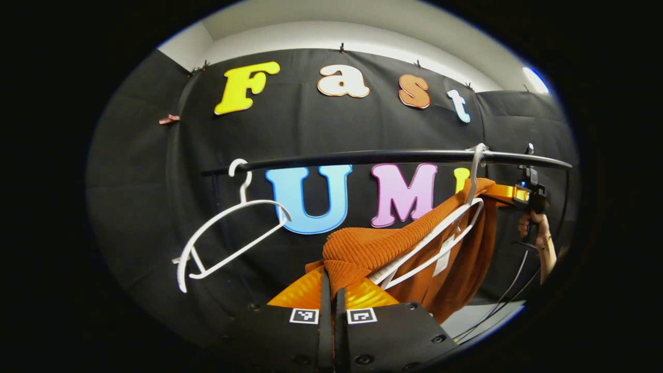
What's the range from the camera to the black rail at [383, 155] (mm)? 189 mm
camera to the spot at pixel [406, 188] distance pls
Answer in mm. 662 mm
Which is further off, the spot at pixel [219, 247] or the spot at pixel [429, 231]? the spot at pixel [219, 247]
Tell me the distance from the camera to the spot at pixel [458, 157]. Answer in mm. 155 mm
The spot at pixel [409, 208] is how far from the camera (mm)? 673 mm
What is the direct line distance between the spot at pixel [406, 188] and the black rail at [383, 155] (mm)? 543 mm
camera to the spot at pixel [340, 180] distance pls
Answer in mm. 614 mm
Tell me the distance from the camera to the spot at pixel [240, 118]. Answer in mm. 552 mm
